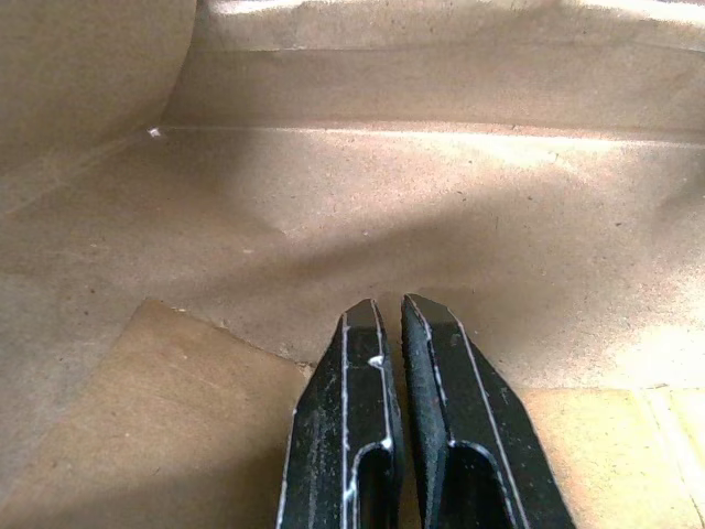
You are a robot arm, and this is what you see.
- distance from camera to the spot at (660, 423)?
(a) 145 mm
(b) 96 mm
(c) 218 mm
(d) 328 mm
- b
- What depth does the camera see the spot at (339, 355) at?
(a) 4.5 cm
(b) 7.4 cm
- b
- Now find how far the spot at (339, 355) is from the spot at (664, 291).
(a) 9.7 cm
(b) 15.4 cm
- a
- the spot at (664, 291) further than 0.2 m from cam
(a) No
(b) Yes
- a
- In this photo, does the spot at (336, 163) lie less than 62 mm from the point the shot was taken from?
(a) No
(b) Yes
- a
